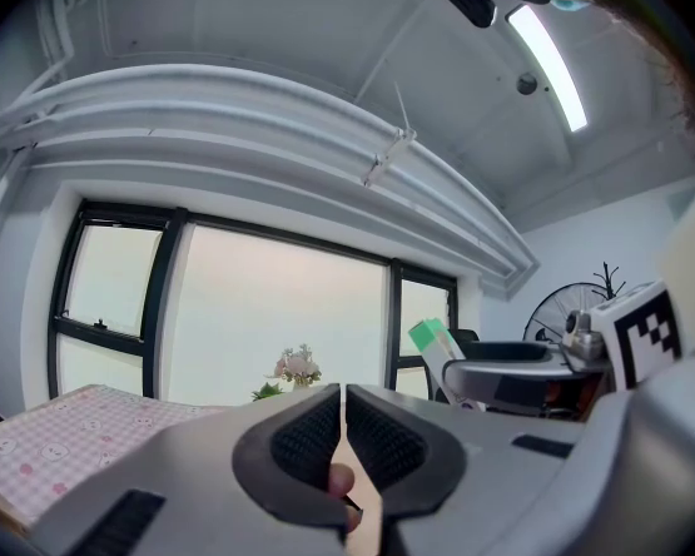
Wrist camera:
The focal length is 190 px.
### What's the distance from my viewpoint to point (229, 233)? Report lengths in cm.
117.6 centimetres

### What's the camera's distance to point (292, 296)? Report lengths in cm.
127.5 centimetres

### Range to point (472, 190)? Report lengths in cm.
105.2 centimetres

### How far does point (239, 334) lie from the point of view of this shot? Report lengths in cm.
107.1 centimetres

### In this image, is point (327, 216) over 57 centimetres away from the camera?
yes

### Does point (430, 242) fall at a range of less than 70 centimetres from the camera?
no

